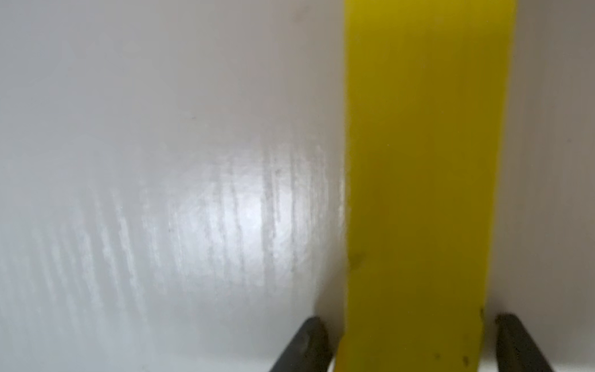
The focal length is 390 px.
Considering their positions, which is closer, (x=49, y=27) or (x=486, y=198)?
(x=486, y=198)

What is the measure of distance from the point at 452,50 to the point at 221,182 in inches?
2.38

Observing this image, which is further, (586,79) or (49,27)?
(49,27)

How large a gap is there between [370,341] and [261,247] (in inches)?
1.32

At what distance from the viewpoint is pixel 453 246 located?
0.07 metres

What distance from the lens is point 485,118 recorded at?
2.51 inches

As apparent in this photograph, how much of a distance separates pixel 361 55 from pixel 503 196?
49 mm

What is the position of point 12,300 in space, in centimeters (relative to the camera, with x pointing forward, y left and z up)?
(12.1, 6.5, -2.4)

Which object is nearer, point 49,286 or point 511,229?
point 511,229

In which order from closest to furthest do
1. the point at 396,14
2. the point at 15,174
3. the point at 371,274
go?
the point at 396,14, the point at 371,274, the point at 15,174

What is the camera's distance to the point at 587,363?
3.74 inches

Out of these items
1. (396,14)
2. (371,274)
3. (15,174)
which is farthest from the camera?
(15,174)

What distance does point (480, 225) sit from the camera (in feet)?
0.23

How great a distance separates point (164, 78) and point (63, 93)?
0.83 inches

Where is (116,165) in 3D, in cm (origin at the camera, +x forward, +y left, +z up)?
(10.1, 3.8, 0.5)

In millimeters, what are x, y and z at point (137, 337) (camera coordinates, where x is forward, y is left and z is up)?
(120, 38, -35)

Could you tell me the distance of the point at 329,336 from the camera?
10.8 cm

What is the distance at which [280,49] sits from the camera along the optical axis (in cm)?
8.2

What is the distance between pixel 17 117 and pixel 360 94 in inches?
2.97

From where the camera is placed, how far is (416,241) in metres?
0.08

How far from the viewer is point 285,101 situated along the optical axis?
8.7 centimetres

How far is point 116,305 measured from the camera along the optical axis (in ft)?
0.38

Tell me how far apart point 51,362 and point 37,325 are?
11mm
